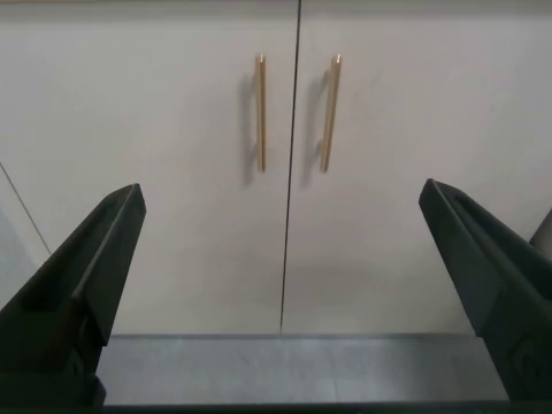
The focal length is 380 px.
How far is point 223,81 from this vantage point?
41.5 cm

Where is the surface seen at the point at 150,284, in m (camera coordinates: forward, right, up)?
(0.658, -0.232, -0.142)

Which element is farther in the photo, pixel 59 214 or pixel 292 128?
pixel 59 214

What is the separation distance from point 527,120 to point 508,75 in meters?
0.077

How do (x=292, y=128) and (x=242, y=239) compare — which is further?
(x=242, y=239)

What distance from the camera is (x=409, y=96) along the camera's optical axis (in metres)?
0.440

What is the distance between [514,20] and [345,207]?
11.53 inches

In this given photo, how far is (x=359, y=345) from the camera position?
0.878m

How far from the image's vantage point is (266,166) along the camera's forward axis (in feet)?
1.635

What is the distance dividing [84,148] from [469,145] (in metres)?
0.503

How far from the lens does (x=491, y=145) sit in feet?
1.620

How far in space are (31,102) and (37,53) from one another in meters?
0.065

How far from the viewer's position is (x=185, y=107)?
0.434m

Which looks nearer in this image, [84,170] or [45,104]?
[45,104]

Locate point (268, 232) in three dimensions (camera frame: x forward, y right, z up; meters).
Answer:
(0.584, -0.014, -0.041)

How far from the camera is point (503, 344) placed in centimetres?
8.7

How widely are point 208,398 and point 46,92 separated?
667 millimetres

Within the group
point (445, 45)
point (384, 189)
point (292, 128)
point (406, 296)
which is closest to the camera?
point (445, 45)

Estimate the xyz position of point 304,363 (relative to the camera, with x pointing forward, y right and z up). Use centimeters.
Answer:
(84.1, 6.3, -36.1)

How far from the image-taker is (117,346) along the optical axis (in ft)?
2.752

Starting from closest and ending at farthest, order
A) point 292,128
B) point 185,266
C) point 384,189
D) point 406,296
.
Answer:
point 292,128 < point 384,189 < point 185,266 < point 406,296

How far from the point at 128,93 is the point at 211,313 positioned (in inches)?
18.41

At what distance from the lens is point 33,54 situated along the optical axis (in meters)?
0.383
